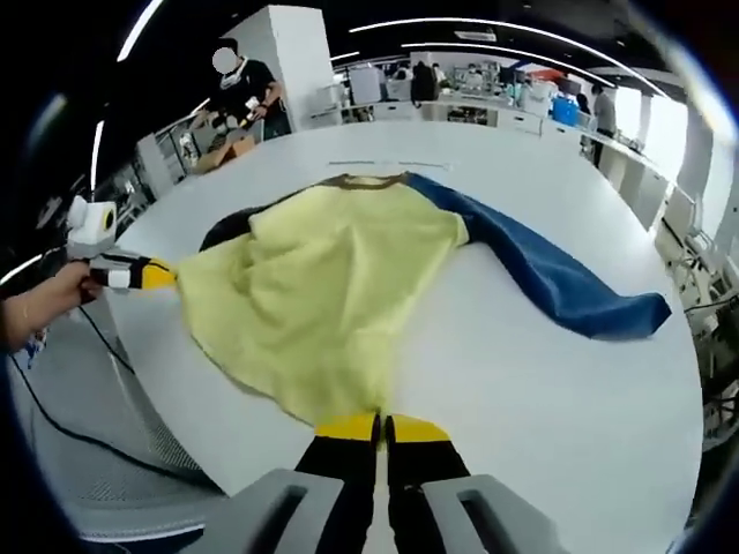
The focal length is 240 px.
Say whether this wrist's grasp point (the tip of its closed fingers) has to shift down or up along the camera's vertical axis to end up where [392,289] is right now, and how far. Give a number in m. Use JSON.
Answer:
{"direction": "up", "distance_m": 0.064}

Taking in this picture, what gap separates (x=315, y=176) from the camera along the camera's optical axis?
462 mm

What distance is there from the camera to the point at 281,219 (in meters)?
0.293

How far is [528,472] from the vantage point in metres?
0.105

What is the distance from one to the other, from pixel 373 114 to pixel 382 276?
8.105ft

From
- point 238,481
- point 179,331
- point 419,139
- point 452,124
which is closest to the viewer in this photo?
point 238,481

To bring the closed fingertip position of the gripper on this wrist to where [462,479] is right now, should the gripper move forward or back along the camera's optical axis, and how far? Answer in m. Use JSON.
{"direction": "back", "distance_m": 0.073}

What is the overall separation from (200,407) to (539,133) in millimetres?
2532

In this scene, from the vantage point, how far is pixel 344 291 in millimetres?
216

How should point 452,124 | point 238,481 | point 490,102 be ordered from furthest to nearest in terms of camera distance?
1. point 490,102
2. point 452,124
3. point 238,481

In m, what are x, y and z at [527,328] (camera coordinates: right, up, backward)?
(0.124, -0.025, -0.177)

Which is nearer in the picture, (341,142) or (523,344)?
(523,344)

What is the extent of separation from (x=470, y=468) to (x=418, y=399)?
0.060 meters

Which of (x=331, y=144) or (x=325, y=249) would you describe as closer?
(x=325, y=249)

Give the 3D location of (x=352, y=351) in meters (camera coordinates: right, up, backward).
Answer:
(-0.019, -0.037, -0.170)

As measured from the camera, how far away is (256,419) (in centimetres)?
15.8

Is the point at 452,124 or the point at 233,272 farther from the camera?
the point at 452,124

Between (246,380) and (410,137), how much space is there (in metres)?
0.710

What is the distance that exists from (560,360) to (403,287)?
148mm

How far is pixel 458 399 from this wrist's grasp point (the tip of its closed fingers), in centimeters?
4.7

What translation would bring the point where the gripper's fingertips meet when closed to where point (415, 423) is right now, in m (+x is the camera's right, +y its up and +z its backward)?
(0.004, 0.002, 0.033)

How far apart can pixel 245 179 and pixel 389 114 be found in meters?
1.975

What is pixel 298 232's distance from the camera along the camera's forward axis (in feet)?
0.925

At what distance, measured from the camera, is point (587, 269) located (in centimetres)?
20.8

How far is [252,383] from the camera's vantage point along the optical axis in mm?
176

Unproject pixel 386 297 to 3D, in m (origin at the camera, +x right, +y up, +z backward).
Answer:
(0.006, 0.002, -0.209)

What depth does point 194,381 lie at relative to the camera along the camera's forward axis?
0.185 m
